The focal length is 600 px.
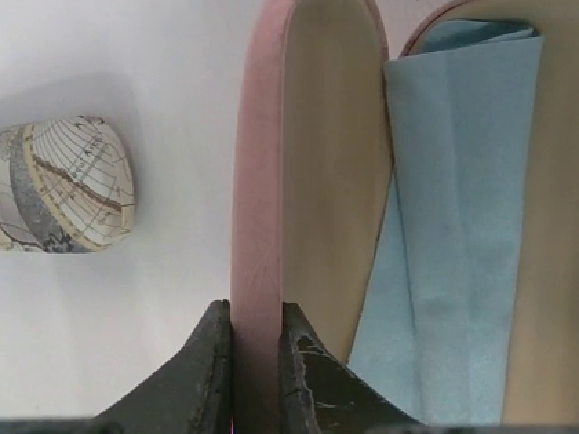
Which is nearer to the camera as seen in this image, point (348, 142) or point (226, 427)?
point (226, 427)

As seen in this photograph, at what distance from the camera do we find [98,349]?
310 mm

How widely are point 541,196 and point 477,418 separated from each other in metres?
0.065

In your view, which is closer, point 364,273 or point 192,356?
point 192,356

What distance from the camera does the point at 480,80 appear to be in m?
0.152

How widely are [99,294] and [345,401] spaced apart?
0.242 meters

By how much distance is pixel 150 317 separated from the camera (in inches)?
10.97

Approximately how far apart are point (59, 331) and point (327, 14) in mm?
265

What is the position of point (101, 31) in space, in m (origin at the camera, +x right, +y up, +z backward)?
(-0.085, 0.084, -0.270)

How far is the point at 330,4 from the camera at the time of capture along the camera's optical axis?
5.23 inches

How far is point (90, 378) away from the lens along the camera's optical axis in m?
0.319

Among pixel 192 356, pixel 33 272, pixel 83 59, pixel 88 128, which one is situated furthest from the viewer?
pixel 33 272

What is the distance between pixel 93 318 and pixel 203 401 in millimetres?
243

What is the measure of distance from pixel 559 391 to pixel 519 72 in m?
0.085

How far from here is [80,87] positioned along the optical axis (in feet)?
0.935

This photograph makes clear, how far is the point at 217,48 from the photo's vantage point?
0.755 ft

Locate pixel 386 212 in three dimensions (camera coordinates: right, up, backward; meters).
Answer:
(0.027, 0.001, -0.170)

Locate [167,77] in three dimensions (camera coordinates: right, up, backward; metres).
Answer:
(-0.051, 0.058, -0.249)

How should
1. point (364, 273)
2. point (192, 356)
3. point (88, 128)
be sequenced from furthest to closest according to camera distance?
point (88, 128)
point (364, 273)
point (192, 356)

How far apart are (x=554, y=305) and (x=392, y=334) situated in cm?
4.4

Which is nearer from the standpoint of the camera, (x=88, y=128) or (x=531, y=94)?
(x=531, y=94)

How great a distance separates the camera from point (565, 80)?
145mm

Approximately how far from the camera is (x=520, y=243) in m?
0.158
